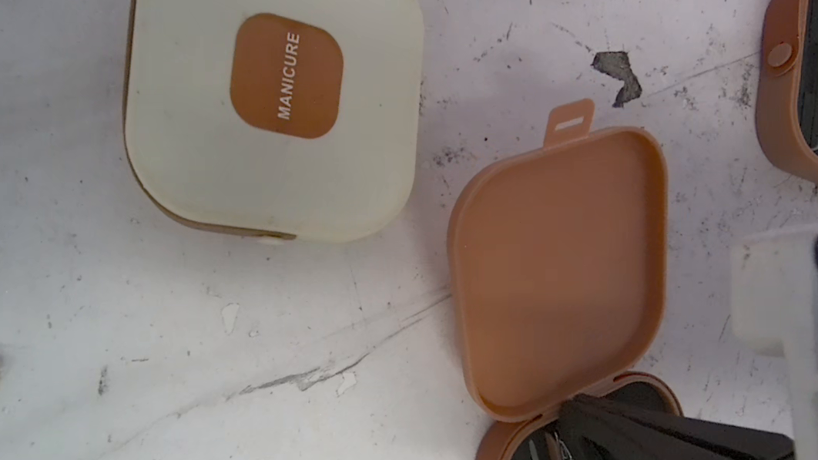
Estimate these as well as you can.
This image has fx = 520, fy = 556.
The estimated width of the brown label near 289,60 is 4.0 centimetres.
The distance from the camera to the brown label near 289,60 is 19.3 centimetres.
